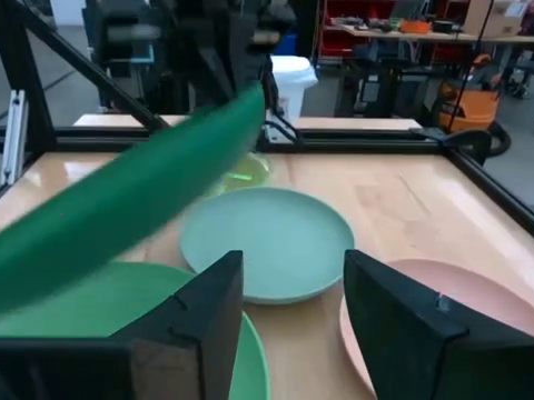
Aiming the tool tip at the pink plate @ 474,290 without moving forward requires two hundred thirteen millimetres right and one hundred fifty-eight millimetres down.
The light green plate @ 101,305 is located two hundred sixty-three millimetres from the end effector's fingertips.
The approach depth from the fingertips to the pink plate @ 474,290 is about two hundred eighteen millimetres.
